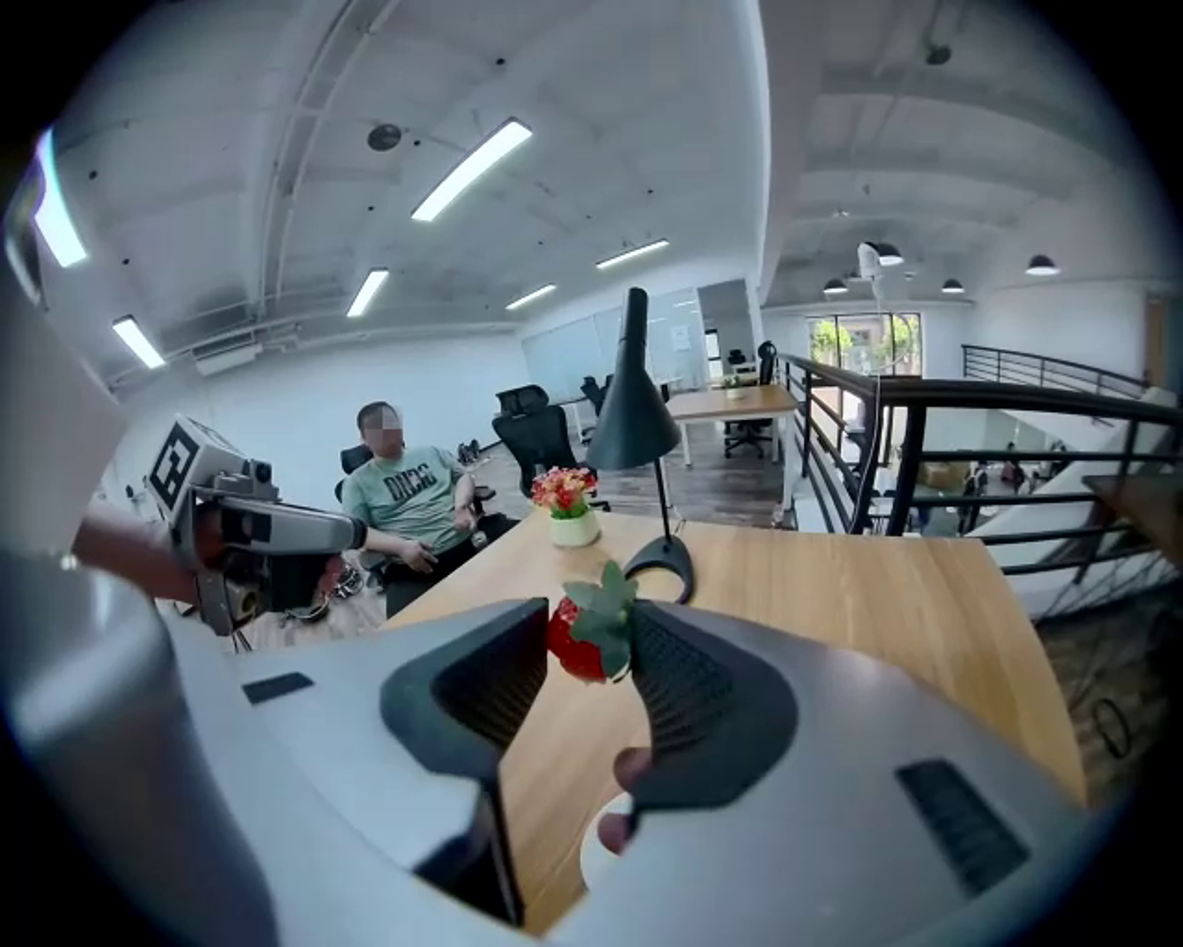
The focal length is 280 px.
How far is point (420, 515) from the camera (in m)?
1.073
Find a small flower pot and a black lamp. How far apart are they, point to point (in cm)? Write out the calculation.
Small flower pot: pixel (581, 531), depth ≈ 66.2 cm
Black lamp: pixel (634, 430), depth ≈ 36.0 cm
Offset in the image plane ≈ 22.4 cm
Depth offset = 66.2 − 36.0 = 30.2 cm
Distance = √(offset in the image plane² + depth offset²) = √(22.4² + 30.2²) = 37.6 cm
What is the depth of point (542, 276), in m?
5.181
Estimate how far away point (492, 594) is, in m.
0.558
